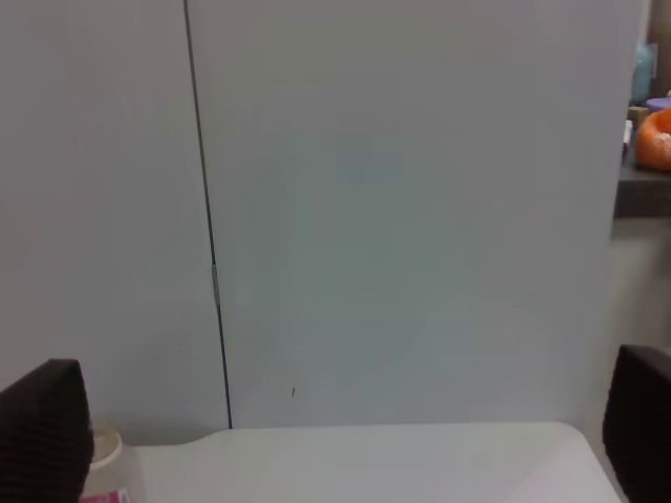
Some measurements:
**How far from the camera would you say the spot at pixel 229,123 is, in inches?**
23.2 in

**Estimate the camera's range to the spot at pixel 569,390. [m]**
0.707 m

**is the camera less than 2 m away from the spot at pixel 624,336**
yep

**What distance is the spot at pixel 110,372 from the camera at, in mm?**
701 mm

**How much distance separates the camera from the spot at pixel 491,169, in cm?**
60.9 cm

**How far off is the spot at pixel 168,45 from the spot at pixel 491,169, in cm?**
31.7 cm

